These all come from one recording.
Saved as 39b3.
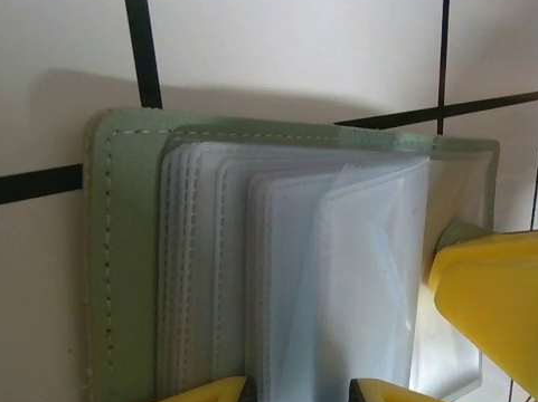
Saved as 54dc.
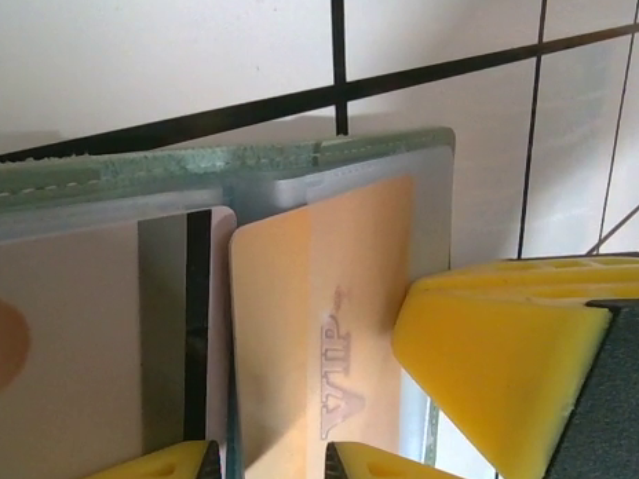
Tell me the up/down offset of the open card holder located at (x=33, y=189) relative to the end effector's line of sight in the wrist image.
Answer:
5.0 cm up.
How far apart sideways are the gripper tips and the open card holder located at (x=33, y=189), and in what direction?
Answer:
3.1 cm to the left.
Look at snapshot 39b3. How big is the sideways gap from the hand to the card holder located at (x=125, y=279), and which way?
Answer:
3.1 cm to the left.
